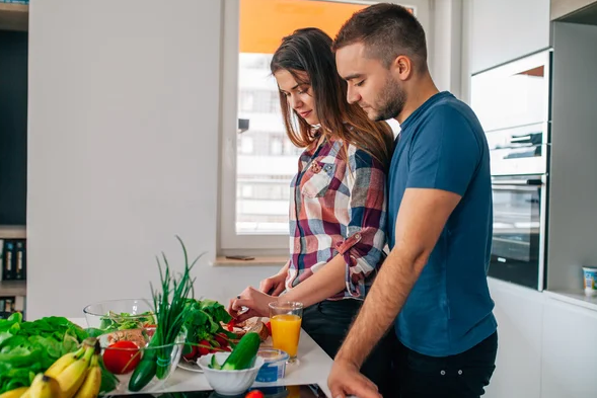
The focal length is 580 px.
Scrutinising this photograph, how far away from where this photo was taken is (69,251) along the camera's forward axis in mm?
2735

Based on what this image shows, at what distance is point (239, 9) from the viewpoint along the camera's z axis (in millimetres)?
3022

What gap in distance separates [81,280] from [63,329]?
1712 mm

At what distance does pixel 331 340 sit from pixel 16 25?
7.97 feet

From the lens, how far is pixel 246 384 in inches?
40.4

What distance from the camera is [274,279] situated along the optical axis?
1796mm

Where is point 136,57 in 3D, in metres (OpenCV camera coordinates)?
(-0.78, -0.69, 2.79)

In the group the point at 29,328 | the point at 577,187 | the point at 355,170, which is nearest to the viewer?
the point at 29,328

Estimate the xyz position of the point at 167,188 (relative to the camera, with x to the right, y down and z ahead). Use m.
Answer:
(-0.64, -0.05, 2.83)

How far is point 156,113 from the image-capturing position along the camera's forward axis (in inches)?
111

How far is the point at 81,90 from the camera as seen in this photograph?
2744mm

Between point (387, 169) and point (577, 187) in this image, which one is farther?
point (577, 187)

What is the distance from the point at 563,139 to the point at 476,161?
125 cm

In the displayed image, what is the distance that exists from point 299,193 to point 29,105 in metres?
1.71

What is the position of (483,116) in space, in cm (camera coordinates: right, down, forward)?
(91, -40, 283)

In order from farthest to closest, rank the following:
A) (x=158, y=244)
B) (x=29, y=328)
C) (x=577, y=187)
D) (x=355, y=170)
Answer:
(x=158, y=244) → (x=577, y=187) → (x=355, y=170) → (x=29, y=328)

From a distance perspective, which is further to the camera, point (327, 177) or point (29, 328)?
point (327, 177)

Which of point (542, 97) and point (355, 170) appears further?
point (542, 97)

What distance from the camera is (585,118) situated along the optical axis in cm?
235

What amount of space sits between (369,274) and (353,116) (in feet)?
1.42

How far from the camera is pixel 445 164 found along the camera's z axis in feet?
4.02

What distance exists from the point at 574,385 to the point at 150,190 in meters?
2.00

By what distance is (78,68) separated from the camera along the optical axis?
274 cm
